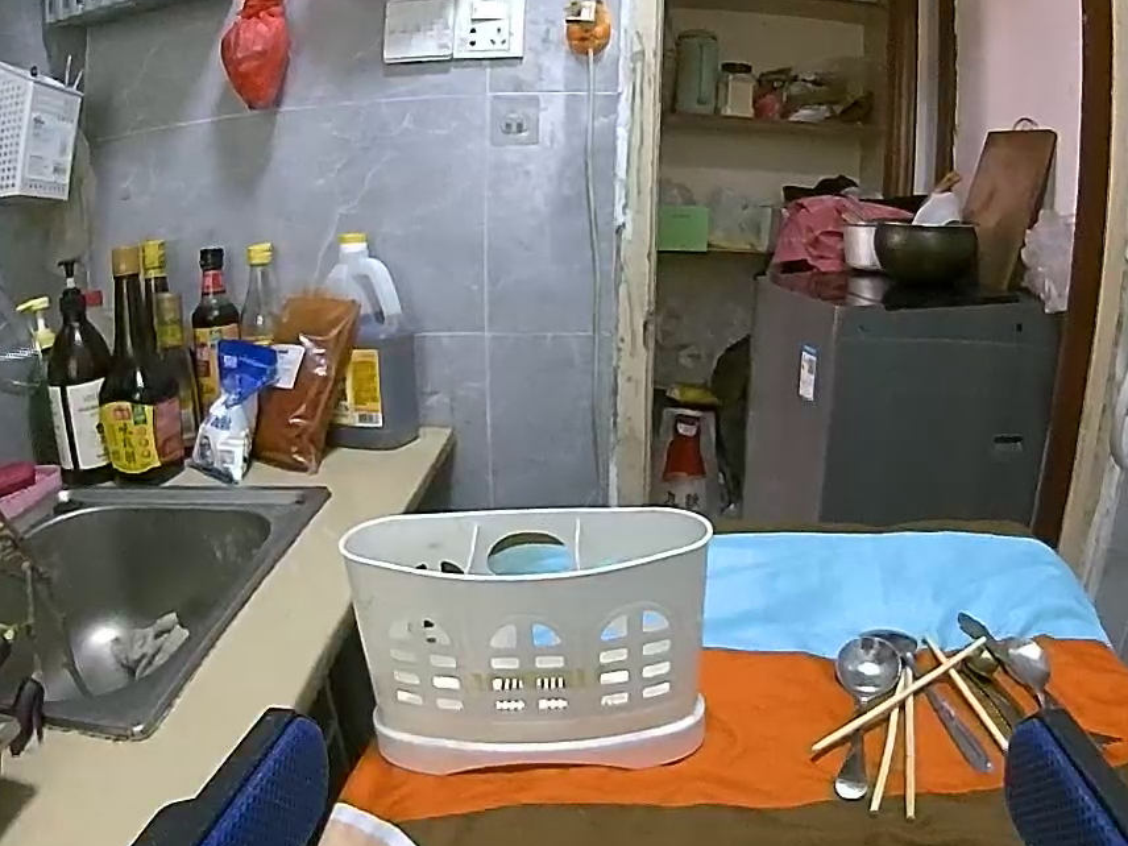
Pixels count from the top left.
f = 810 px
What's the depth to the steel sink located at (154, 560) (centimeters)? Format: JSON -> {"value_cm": 75.3}
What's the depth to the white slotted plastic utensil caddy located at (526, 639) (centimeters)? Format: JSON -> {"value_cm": 38.5}
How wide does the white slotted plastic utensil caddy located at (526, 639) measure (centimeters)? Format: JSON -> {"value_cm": 18.0}
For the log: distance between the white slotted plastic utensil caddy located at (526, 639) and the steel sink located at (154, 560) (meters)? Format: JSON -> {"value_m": 0.606}
